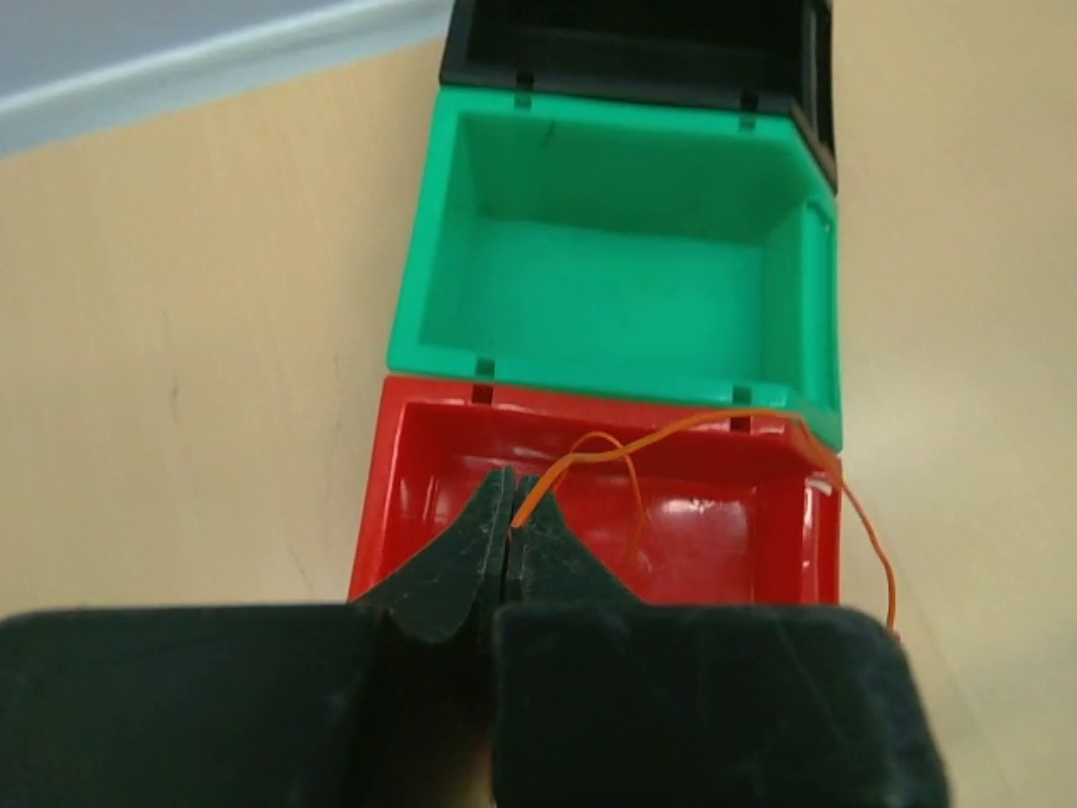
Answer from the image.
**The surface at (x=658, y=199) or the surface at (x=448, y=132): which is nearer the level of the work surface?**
surface at (x=658, y=199)

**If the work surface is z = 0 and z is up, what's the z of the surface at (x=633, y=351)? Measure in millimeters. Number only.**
0

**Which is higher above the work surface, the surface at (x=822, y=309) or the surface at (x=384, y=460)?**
surface at (x=384, y=460)

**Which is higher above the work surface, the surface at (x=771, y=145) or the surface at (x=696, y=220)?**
surface at (x=771, y=145)

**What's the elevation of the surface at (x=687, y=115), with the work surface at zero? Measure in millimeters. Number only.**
78

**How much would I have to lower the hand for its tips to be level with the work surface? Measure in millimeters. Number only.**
146

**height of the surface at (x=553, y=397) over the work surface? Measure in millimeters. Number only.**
77

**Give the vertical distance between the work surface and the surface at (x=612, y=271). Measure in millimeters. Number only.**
0

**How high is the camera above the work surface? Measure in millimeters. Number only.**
294

